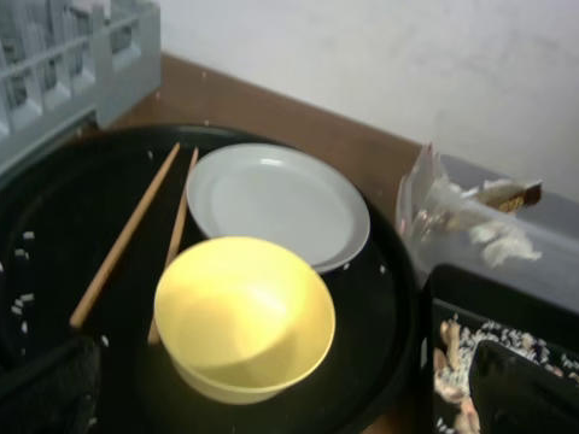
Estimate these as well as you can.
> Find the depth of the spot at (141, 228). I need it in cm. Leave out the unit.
34.4
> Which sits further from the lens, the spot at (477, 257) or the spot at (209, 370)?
spot at (477, 257)
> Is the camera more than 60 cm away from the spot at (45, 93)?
No.
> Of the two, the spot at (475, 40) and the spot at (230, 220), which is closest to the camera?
spot at (230, 220)
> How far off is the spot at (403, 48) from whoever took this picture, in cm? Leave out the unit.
55.8
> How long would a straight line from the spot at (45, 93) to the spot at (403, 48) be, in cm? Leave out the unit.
45.6
